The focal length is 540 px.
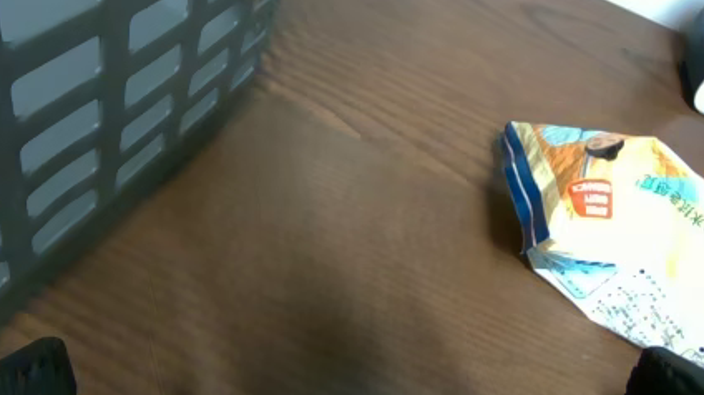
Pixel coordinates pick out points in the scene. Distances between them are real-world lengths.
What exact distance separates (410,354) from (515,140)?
0.136 metres

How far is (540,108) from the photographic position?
15.30 inches

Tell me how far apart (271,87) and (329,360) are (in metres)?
0.169

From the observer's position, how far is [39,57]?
122 mm

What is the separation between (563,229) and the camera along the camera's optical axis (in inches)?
9.91

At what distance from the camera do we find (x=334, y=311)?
9.60 inches

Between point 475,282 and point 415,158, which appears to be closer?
point 475,282

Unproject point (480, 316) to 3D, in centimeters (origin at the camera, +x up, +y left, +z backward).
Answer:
(-5.8, -6.3, -26.4)

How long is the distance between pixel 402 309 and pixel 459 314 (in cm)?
2.9

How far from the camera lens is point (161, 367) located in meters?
0.209

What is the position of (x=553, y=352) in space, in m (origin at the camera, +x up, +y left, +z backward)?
(-0.076, -0.099, -0.263)

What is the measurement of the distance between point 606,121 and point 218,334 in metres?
0.327

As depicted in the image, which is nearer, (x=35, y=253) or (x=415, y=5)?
(x=35, y=253)

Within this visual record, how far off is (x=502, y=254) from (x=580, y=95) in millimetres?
192

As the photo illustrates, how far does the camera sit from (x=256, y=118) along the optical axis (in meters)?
0.303

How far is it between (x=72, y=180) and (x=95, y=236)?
0.059 meters

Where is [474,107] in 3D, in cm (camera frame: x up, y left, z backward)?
(6.2, -8.4, -36.7)

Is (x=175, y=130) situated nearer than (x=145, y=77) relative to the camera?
No

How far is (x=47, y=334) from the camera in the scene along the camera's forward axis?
204 mm

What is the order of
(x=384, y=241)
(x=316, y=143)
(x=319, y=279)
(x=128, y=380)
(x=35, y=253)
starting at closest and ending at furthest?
(x=35, y=253), (x=128, y=380), (x=319, y=279), (x=384, y=241), (x=316, y=143)

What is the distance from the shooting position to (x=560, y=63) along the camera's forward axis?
0.436 m

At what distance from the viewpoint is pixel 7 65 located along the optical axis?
0.114 meters

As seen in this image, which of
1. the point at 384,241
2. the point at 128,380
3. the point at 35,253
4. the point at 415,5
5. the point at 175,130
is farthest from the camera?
the point at 415,5
